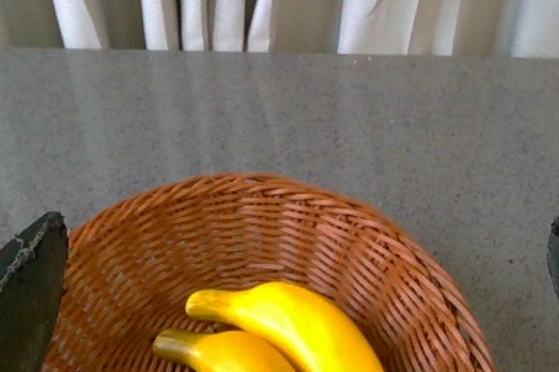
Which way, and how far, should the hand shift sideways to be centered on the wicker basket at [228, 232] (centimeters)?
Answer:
2.8 centimeters left or so.
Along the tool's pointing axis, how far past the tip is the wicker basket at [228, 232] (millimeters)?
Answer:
Still 199 millimeters.
